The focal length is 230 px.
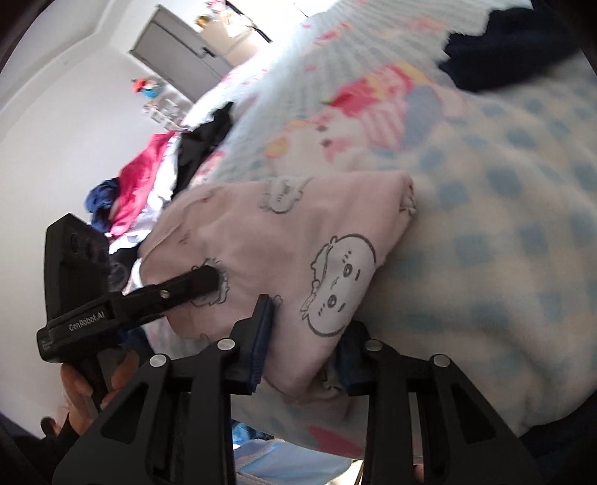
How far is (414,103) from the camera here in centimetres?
14.1

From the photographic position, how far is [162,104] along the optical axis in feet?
6.650

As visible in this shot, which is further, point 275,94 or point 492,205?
point 275,94

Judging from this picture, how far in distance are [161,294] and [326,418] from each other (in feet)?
0.401

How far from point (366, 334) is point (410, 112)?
15.9cm

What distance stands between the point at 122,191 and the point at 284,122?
410 mm

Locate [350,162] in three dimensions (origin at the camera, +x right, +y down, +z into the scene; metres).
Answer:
(0.040, -0.059, 0.159)

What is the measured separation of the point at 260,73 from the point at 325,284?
96.3 cm

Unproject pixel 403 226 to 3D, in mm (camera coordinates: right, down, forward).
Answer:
(49, -7, 96)

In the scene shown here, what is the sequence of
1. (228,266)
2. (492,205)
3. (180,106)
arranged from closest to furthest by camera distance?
(492,205) < (228,266) < (180,106)

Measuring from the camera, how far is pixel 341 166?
0.538 feet

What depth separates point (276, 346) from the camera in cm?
10.2

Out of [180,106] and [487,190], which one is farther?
[180,106]

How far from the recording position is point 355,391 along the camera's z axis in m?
0.065

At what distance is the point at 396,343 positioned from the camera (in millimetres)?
89

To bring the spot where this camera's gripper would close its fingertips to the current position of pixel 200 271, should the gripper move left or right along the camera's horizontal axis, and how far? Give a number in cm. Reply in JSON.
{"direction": "left", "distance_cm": 6.4}

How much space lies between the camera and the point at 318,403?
0.337 feet

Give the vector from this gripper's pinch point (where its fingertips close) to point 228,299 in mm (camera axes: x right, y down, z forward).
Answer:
(-44, 0, 9)

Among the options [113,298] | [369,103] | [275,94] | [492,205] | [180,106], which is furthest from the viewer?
[180,106]

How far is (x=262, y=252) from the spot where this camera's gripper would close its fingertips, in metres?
0.037

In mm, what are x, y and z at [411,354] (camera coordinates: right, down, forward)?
(51, 49, 83)

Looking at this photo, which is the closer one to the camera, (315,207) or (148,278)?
(315,207)

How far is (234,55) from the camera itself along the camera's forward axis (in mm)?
1612

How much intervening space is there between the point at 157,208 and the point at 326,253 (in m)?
0.478

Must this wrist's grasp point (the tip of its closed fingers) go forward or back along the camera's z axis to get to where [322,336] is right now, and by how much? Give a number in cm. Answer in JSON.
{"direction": "back", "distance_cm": 4.1}

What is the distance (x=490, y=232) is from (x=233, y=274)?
14.3 cm

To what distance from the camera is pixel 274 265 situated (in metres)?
0.124
